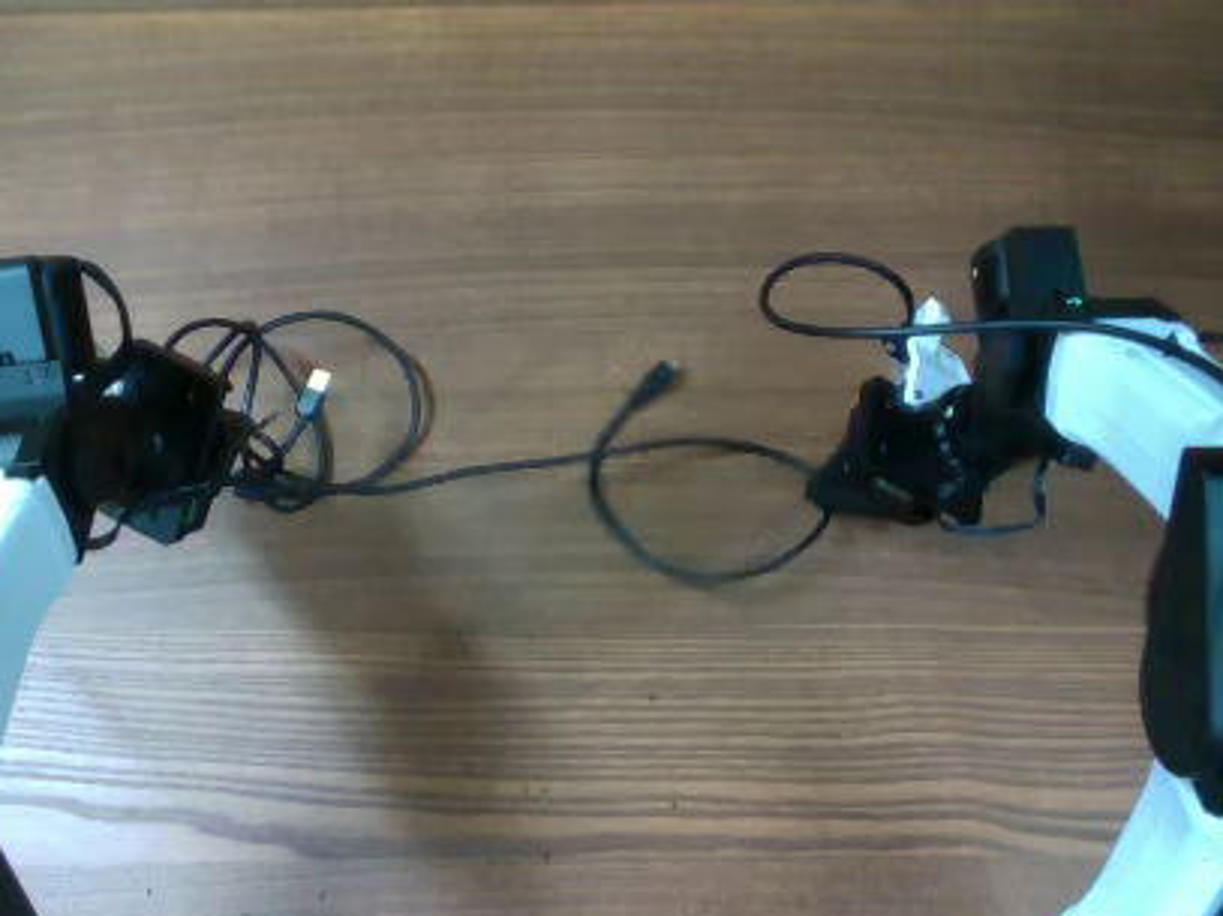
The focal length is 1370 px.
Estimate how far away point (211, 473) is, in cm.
77.5
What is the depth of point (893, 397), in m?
0.850
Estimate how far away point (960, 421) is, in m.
0.807
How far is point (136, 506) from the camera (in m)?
0.776
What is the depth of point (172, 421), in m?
0.744
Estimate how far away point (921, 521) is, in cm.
87.0
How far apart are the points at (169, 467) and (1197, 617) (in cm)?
50.7
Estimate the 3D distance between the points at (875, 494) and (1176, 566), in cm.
33.5
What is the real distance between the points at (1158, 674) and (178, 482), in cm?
50.5
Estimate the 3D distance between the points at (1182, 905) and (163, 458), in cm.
53.8
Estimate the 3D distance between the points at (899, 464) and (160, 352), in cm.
43.9
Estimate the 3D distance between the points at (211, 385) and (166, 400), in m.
0.029
